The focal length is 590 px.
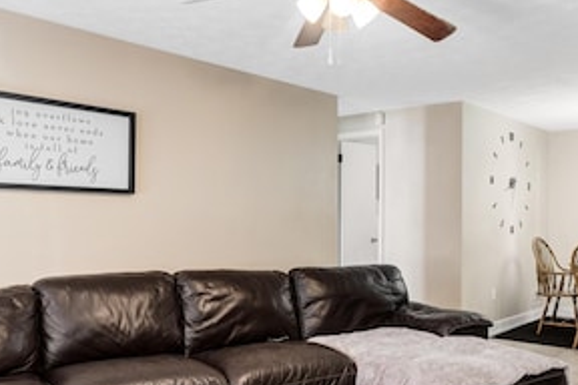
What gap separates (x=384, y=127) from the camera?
5880mm

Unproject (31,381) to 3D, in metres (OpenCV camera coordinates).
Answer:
(-1.12, 0.84, 2.61)

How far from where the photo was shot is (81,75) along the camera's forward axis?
347 centimetres

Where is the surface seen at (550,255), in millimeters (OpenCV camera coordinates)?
(2781, 674, 6080)

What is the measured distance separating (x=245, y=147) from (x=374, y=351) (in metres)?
1.80

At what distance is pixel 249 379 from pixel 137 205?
140cm

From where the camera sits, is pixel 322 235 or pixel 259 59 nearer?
pixel 259 59

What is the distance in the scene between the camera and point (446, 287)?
527 cm

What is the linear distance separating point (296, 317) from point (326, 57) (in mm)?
1683

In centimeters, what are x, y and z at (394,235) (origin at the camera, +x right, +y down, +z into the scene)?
(106, 44, 580)

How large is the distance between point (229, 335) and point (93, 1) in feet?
6.22

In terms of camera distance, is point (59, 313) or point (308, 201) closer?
point (59, 313)

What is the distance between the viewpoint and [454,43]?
356 cm

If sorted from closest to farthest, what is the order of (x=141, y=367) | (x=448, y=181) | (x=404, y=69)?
(x=141, y=367), (x=404, y=69), (x=448, y=181)

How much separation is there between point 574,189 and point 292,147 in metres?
4.03

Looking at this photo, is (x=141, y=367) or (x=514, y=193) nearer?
(x=141, y=367)

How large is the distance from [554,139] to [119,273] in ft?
18.5

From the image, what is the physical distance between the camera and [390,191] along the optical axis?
5.84 metres

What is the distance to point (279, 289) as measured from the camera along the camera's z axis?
3.67 m

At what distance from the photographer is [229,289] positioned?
3464mm

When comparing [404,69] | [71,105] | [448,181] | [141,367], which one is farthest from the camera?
[448,181]

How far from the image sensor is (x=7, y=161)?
10.3ft

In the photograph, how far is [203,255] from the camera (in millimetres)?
3978
